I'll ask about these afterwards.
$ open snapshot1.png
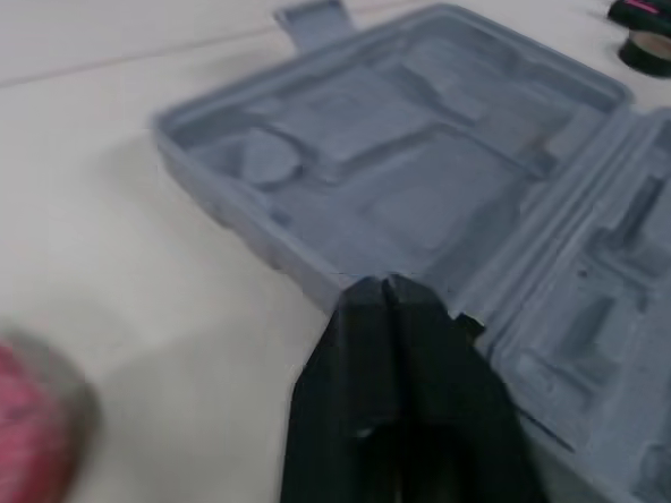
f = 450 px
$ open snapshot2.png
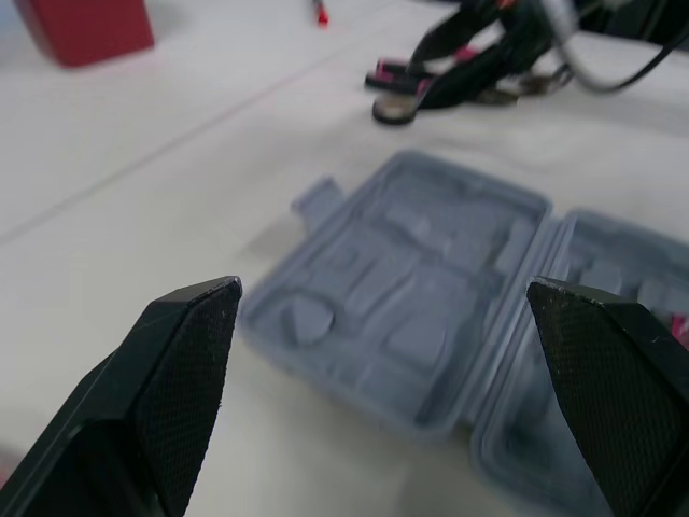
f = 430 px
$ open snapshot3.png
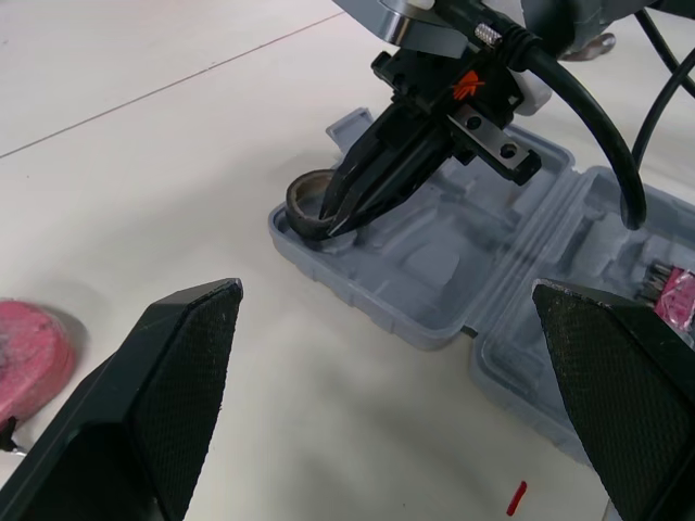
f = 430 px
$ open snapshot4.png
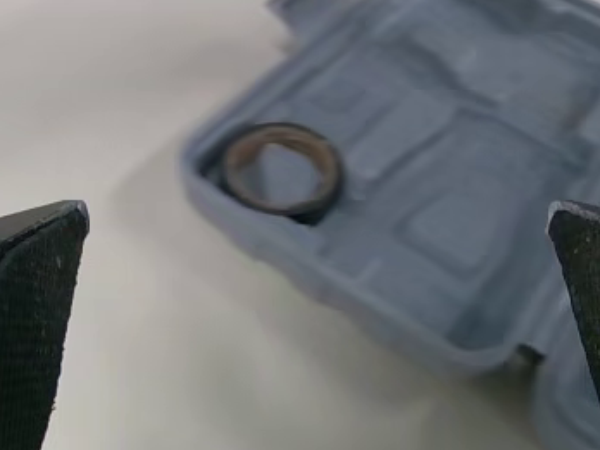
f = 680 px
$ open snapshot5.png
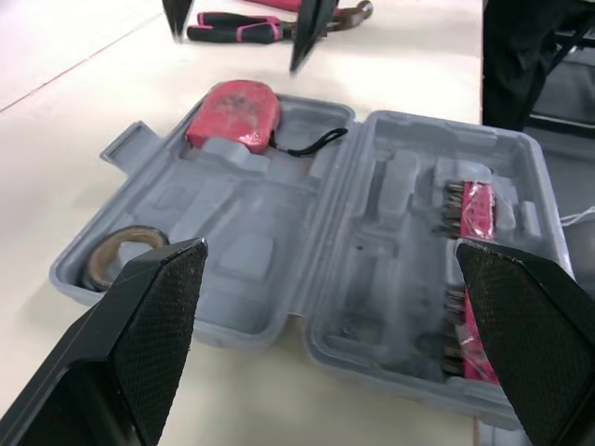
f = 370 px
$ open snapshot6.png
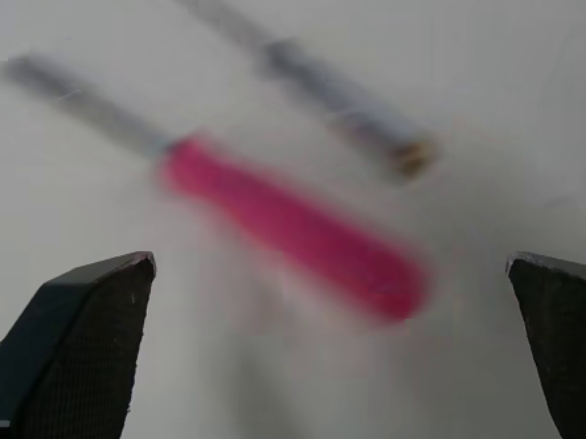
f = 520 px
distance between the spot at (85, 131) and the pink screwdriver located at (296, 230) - 0.084 m.
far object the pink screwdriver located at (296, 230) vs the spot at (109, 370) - The pink screwdriver located at (296, 230).
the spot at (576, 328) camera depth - 0.079 m.
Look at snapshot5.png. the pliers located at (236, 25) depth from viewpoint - 0.424 m.
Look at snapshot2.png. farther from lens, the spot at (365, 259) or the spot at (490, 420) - The spot at (365, 259).
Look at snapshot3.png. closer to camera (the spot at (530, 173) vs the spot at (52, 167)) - The spot at (530, 173).
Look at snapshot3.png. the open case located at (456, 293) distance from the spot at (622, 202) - 0.098 m.
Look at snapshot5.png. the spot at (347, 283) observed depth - 0.189 m.
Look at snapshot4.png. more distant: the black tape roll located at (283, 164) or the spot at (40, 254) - The black tape roll located at (283, 164).
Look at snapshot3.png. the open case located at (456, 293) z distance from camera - 0.231 m.
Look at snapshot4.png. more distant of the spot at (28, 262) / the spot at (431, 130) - The spot at (431, 130).
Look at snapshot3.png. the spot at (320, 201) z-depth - 0.246 m.
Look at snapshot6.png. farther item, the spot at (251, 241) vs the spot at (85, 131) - The spot at (85, 131).
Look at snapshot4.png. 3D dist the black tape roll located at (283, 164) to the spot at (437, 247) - 0.059 m.
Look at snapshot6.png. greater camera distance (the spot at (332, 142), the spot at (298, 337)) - The spot at (332, 142).
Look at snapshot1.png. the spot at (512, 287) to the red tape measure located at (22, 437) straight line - 0.133 m.
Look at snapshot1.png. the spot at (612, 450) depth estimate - 0.119 m.
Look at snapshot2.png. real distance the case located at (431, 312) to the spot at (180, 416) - 0.183 m.
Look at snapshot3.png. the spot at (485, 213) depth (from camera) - 0.273 m.
